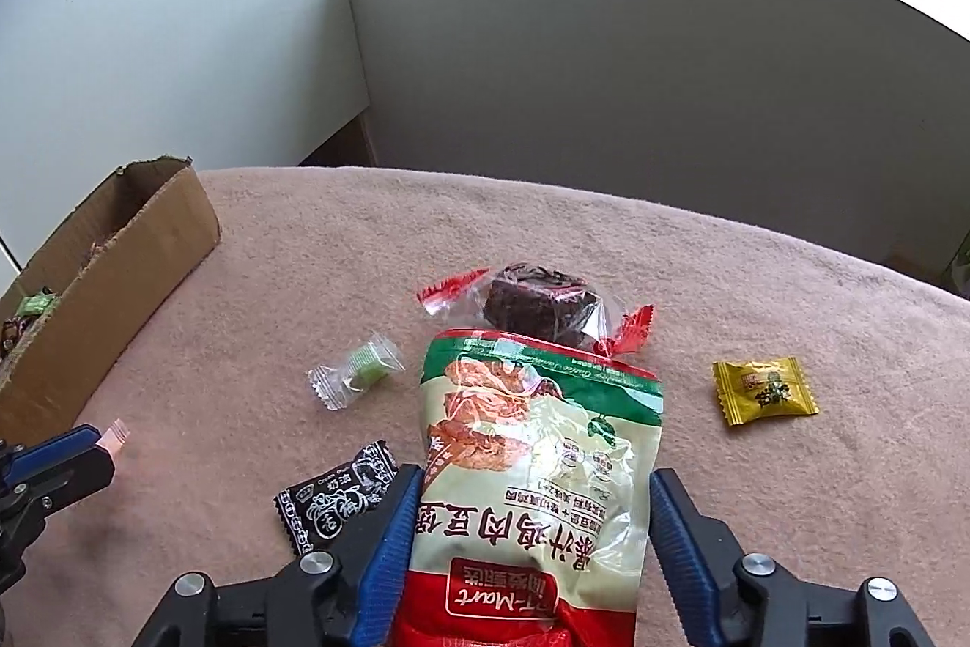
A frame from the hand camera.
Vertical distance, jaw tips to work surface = 2.6 cm
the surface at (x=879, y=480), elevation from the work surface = 0.0 cm
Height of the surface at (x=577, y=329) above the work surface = 2.5 cm
